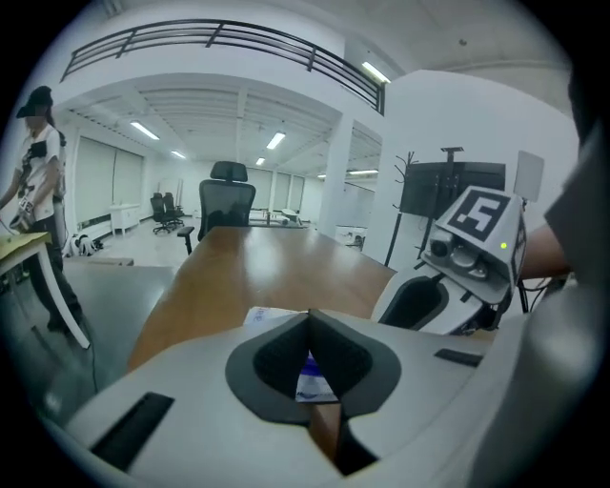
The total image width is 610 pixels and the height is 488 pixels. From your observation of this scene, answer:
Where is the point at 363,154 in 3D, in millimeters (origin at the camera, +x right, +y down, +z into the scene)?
(1654, -2546, 3618)

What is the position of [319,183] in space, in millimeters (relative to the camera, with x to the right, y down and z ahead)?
(522, -2302, 5311)

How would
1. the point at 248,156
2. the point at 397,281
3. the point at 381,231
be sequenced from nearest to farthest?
the point at 397,281 < the point at 381,231 < the point at 248,156

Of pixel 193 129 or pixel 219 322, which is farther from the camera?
pixel 193 129

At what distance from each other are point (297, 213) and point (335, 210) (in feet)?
11.846

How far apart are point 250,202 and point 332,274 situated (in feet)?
3.933

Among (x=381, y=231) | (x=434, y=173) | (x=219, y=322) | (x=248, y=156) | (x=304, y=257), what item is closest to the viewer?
(x=219, y=322)

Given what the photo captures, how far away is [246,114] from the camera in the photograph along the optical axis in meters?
2.158

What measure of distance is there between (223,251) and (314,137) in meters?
3.748

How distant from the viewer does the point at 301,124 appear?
2.504m

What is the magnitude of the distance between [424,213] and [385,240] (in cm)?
87.5

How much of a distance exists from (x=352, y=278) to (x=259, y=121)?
11.693 feet

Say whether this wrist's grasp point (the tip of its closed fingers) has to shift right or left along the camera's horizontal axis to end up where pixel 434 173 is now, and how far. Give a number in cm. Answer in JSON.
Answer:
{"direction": "right", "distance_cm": 147.7}

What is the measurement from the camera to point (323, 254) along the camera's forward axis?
0.501 meters

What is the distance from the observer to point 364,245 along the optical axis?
263.6 centimetres

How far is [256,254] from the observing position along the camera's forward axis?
431mm

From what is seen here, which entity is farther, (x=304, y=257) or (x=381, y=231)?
(x=381, y=231)

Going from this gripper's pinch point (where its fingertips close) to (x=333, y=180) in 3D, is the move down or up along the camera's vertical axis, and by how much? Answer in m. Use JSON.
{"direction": "up", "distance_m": 0.968}

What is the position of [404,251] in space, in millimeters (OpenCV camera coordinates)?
(1464, 124, 1901)

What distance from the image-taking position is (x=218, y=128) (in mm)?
2554

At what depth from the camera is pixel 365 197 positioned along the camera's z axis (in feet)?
9.590

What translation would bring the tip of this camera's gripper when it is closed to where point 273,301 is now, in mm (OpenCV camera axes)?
(-66, 50, 128)

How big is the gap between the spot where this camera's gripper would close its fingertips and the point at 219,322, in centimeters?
15.7

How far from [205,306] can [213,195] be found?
1.286 meters

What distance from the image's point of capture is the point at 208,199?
112.5 centimetres

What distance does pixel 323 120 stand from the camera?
226.7 centimetres

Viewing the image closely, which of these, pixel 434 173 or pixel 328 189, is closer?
pixel 434 173
